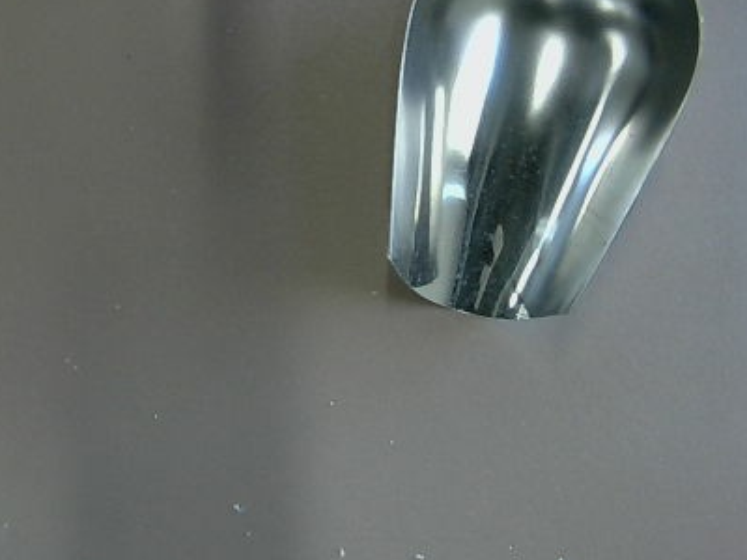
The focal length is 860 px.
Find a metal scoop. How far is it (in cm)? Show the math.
Location: (553, 28)
Opposite edges: (409, 18), (695, 62)
Size in the image = sqrt((695 - 409)^2 + (62 - 18)^2) = 289 px
Real size: about 9.7 cm
Distance = focal length * real size / size in the image = 860 * 9.7 / 289 = 28.9 cm
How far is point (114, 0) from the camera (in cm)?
33.6
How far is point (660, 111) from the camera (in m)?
0.296
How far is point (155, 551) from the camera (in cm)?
32.9
